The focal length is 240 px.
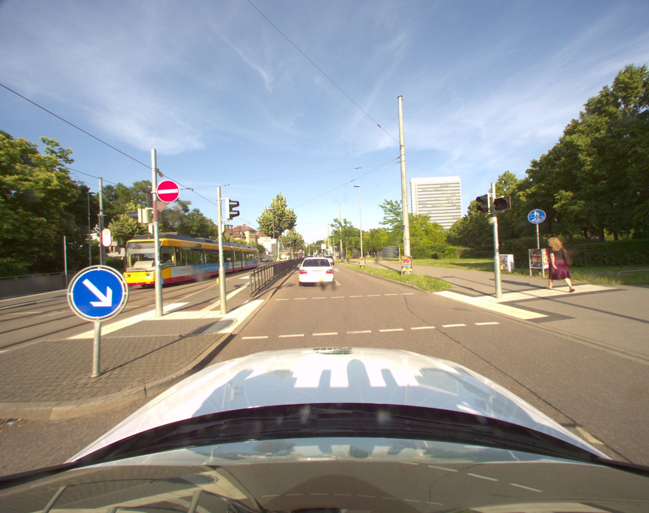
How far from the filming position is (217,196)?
6657 mm

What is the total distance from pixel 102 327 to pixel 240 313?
295 centimetres

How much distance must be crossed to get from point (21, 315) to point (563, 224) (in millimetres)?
32841

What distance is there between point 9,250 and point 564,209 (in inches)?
1644

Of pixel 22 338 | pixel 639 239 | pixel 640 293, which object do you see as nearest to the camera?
pixel 22 338

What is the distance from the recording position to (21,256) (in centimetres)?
1941

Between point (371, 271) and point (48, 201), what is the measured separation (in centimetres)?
2787

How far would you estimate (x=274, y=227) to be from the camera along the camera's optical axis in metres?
16.6

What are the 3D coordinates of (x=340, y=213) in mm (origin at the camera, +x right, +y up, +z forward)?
(2099, 7764, 46057)

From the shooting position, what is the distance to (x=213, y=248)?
69.8 feet

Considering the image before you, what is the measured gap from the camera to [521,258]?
15.1 metres

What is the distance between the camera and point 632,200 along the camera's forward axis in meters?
14.9

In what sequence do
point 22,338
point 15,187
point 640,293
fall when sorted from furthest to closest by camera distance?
point 15,187, point 640,293, point 22,338

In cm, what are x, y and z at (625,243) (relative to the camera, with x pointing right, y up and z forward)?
(1644, 64, 1347)

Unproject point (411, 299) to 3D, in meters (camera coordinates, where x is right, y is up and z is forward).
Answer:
(2.72, -1.45, 8.02)

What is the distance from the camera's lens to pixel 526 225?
30804 mm

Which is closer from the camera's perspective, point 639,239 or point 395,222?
point 639,239

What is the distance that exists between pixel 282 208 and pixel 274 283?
9.08 m

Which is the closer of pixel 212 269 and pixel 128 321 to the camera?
pixel 128 321

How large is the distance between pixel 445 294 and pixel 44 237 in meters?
30.7

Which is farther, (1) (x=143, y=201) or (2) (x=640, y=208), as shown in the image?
(1) (x=143, y=201)

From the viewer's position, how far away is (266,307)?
7412mm

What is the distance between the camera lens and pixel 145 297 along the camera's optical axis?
10.7m
